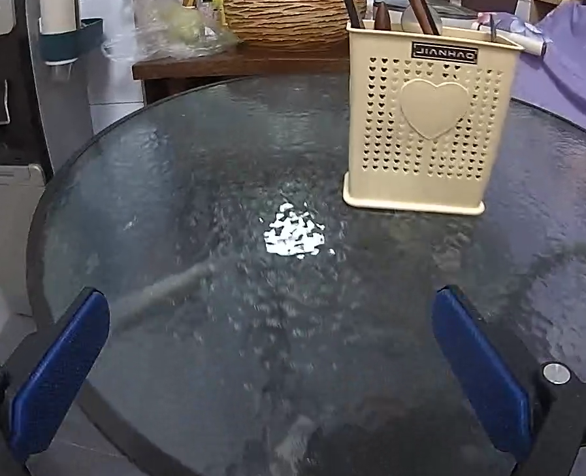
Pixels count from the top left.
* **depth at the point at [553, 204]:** 36 centimeters.
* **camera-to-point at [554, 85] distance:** 75 centimeters.
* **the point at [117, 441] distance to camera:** 18 centimeters.
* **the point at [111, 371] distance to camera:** 21 centimeters.
